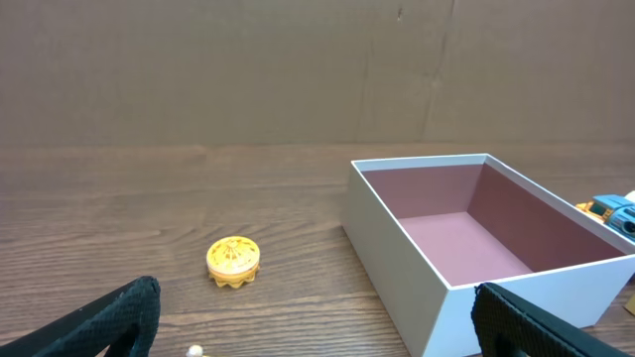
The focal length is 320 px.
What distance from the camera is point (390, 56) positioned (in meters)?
0.58

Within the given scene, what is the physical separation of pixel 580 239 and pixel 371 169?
0.702ft

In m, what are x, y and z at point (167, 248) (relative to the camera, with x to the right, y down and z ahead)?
(-0.166, 0.075, 0.352)

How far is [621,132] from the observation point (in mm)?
772

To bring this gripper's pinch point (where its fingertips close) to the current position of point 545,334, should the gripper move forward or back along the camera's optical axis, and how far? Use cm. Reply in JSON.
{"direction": "back", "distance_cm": 2.8}

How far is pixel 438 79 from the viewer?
0.62 meters

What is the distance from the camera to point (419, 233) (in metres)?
0.41

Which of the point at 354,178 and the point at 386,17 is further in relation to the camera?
the point at 386,17

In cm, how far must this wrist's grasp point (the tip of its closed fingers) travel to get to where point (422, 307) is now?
17.7

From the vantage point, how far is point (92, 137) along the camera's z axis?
54.6 centimetres

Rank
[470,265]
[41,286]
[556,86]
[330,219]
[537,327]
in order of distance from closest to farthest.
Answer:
[537,327]
[41,286]
[470,265]
[330,219]
[556,86]

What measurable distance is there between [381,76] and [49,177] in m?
0.55

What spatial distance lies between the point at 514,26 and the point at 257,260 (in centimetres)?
62.5

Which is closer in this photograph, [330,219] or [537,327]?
[537,327]

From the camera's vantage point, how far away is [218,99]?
0.56 m

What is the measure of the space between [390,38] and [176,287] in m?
0.51

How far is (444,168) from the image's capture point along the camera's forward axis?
40.0 centimetres

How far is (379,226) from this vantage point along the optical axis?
11.91 inches

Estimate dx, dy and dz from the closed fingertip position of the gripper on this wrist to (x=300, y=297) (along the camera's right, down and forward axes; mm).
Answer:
(-17, 78, 214)

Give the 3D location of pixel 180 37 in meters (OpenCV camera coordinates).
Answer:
(-0.215, -0.223, 0.498)

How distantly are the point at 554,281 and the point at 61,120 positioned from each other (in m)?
0.69

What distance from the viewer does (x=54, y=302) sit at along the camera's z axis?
11.07 inches

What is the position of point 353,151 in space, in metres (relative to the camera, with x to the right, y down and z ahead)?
(0.068, -0.055, 0.619)

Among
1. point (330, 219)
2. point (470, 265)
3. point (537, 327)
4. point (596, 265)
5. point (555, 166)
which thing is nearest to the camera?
point (537, 327)

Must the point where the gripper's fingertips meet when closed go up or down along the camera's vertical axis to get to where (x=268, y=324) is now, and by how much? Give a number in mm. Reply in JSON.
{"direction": "down", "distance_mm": 92}

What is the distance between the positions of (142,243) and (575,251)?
17.69 inches

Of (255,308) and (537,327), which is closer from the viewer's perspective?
(537,327)
